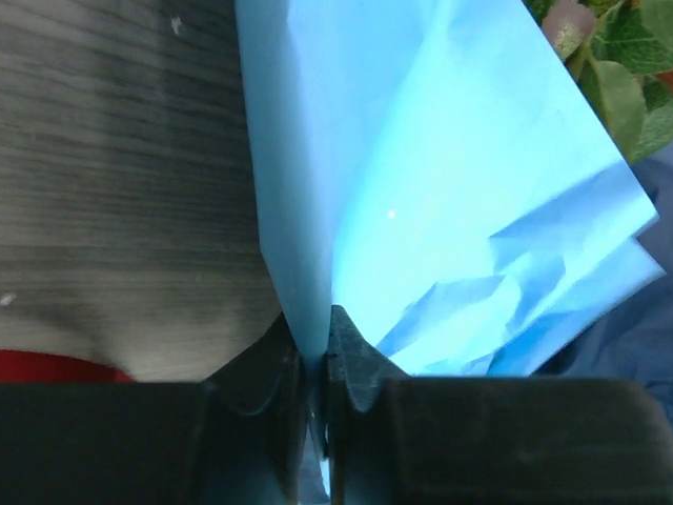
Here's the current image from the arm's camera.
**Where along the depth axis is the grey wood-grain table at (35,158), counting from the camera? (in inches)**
I'd estimate 3.6 in.

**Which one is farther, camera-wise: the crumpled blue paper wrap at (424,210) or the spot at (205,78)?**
I'd go with the crumpled blue paper wrap at (424,210).

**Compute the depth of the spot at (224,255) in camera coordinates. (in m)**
Close to 0.134 m.

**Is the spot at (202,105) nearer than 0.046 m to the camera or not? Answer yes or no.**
No

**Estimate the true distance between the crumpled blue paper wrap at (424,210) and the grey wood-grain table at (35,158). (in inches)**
Straight line: 4.3 in.

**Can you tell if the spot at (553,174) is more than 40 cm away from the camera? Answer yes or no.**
No

